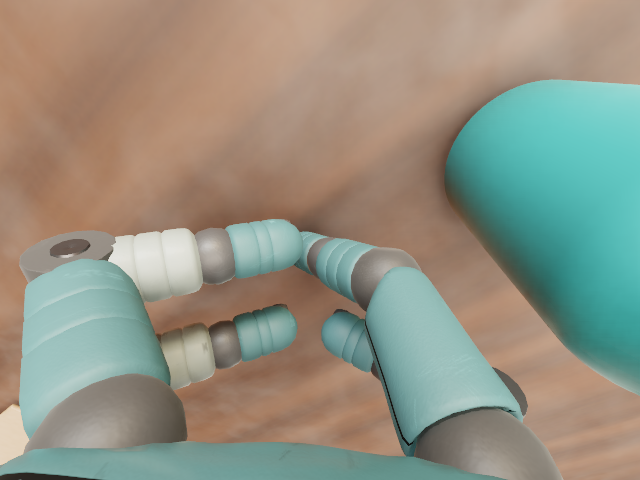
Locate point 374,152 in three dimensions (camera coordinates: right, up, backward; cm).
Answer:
(2.1, 3.3, -11.3)

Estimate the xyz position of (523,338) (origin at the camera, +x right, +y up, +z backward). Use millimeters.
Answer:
(109, -53, -160)

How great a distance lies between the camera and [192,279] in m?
0.076

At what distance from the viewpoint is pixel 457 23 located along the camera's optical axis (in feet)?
0.303

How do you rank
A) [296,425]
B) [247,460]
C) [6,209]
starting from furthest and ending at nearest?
[296,425], [6,209], [247,460]

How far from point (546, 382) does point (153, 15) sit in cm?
25.6

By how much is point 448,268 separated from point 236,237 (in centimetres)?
10.1

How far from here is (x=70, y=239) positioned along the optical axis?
71 millimetres

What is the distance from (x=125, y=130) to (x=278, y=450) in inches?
4.81

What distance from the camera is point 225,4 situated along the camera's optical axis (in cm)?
9.2

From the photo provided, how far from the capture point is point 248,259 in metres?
0.082

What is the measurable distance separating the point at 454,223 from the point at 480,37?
0.216 feet

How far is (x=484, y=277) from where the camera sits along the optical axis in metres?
0.140

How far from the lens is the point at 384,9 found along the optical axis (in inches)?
3.60

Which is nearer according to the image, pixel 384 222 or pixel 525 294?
pixel 525 294

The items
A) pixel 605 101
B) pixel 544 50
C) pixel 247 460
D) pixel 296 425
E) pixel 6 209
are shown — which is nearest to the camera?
pixel 247 460

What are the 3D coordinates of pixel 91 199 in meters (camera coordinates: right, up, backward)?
(-0.098, 0.017, -0.128)

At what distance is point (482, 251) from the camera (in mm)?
133

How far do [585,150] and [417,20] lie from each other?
6.5cm

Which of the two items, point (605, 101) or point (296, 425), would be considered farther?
point (296, 425)

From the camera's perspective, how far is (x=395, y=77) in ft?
0.330

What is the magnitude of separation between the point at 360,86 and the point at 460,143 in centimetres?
3.9

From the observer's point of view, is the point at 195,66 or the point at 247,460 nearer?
the point at 247,460
